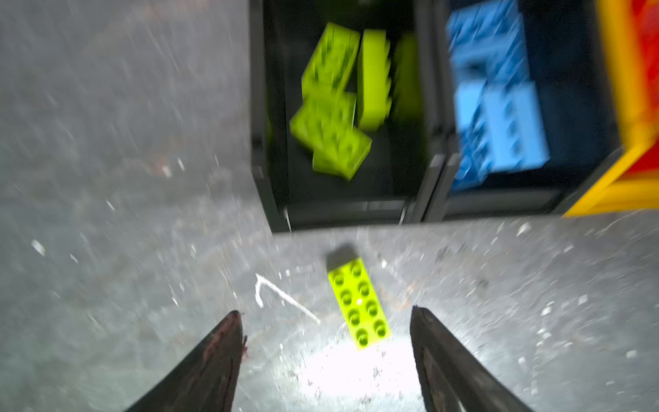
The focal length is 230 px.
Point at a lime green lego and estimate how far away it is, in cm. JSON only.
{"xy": [351, 284], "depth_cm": 19.4}
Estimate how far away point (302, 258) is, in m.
0.21
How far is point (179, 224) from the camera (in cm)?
21.5
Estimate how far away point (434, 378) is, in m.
0.07
